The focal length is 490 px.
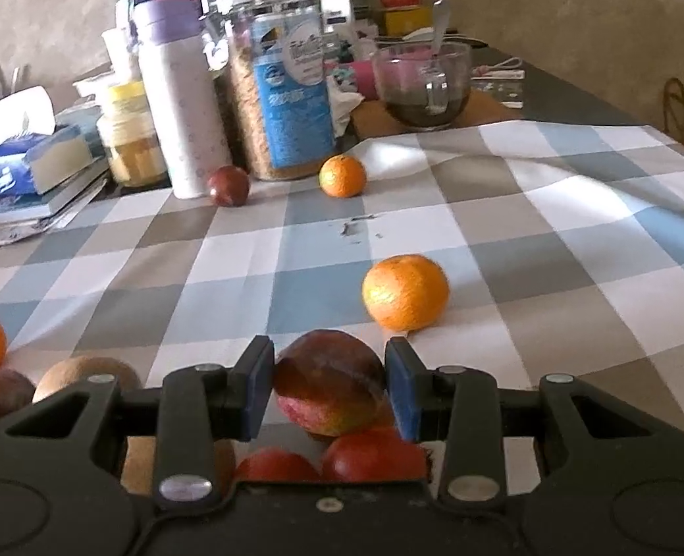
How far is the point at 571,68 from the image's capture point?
1.423 m

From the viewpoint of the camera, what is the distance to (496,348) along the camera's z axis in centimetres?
23.3

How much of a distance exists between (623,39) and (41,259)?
177.5 centimetres

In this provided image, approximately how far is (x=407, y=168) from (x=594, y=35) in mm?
1421

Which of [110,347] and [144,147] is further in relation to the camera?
[144,147]

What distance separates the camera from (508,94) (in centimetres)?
60.5

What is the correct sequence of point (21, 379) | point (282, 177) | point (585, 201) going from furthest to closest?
point (282, 177), point (585, 201), point (21, 379)

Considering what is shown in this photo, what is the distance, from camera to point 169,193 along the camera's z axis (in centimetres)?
47.1

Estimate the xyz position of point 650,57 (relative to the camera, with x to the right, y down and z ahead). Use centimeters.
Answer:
(112.3, -75.8, 138.1)

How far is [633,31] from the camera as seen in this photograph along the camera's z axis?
1.337m

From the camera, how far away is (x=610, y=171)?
14.65 inches

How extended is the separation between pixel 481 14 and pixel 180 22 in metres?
1.284

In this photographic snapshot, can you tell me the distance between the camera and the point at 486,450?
0.221 ft

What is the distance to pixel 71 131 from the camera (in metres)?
0.517

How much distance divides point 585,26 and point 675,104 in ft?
1.631

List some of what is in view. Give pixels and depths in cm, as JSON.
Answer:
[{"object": "red fruit", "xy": [330, 382], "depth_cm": 13.4}]

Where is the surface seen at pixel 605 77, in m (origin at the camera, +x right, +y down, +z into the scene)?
(0.927, -0.674, 1.432)

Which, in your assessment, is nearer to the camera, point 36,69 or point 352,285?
point 352,285
